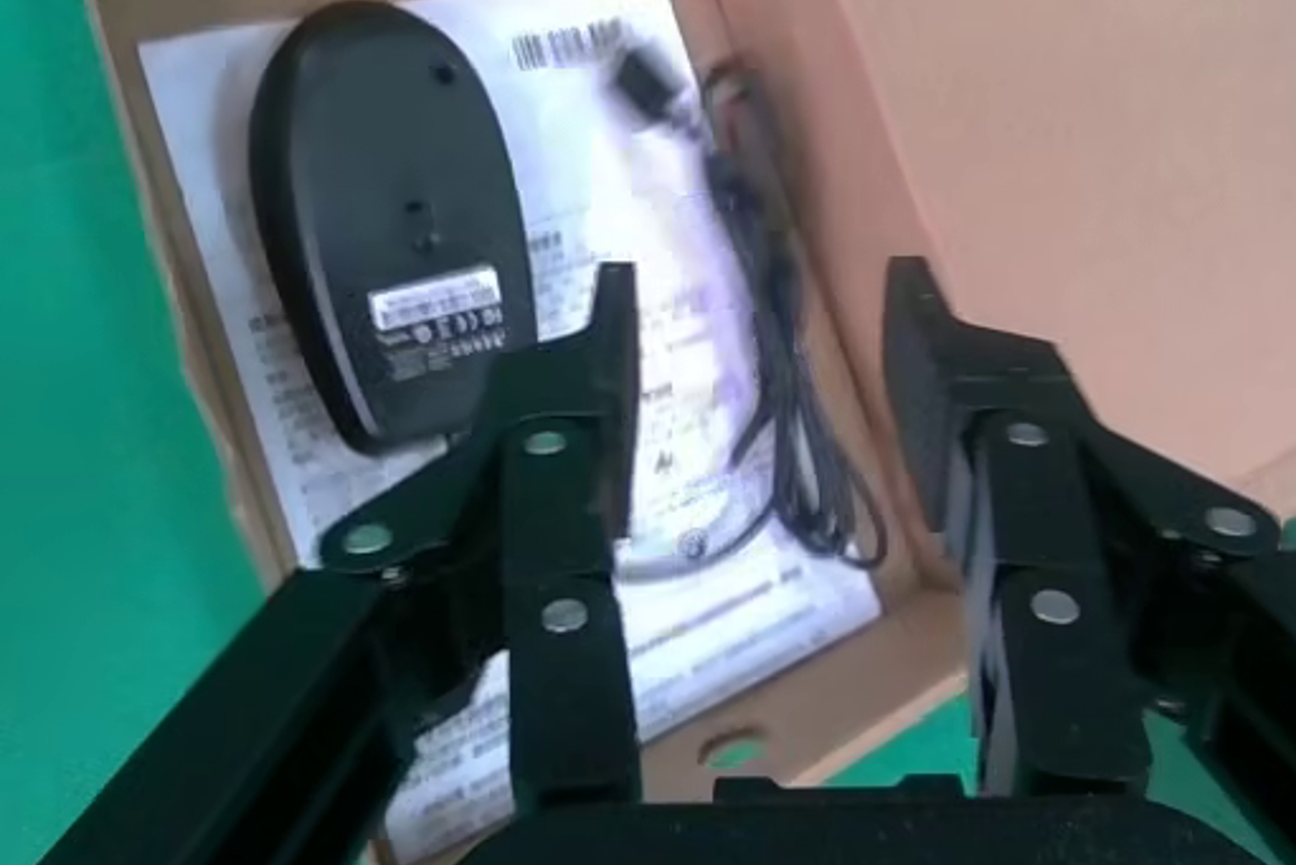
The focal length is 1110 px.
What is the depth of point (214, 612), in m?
0.251
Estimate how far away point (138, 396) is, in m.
0.251
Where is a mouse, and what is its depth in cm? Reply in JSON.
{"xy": [379, 209], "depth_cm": 24.4}
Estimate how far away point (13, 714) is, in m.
0.231
